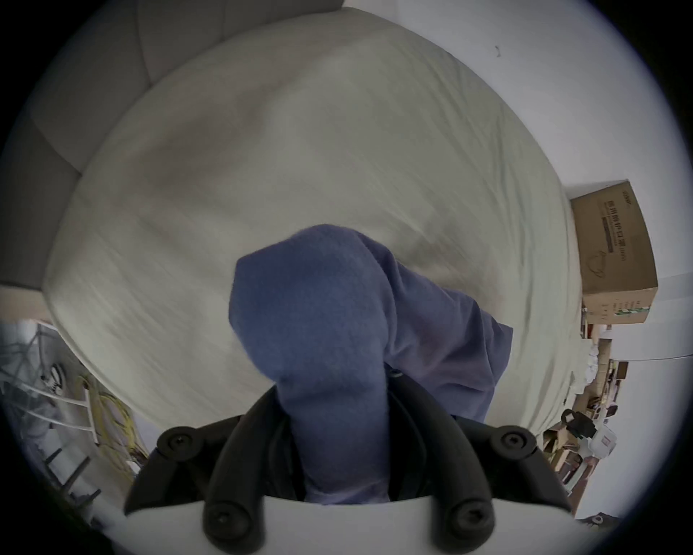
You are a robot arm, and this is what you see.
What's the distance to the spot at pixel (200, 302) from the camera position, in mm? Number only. 130
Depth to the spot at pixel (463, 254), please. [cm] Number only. 21.2
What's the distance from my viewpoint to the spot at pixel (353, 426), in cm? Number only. 6.4
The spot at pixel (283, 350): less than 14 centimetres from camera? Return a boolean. true
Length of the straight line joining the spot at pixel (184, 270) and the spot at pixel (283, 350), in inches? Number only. 4.8
